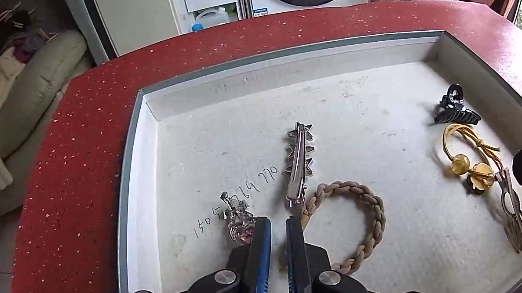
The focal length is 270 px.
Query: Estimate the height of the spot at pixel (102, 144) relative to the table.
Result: The spot at pixel (102, 144) is 0 mm above the table.
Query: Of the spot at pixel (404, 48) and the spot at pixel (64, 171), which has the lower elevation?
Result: The one that's lower is the spot at pixel (64, 171).
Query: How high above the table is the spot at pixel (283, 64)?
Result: The spot at pixel (283, 64) is 25 mm above the table.
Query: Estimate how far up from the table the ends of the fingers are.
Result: The tool tip's height over the table is 20 mm.
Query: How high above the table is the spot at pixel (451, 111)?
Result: Measured up from the table, the spot at pixel (451, 111) is at 18 mm.
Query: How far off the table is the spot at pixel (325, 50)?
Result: Relative to the table, the height of the spot at pixel (325, 50) is 29 mm.
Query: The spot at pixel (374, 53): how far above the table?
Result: Measured up from the table, the spot at pixel (374, 53) is at 19 mm.
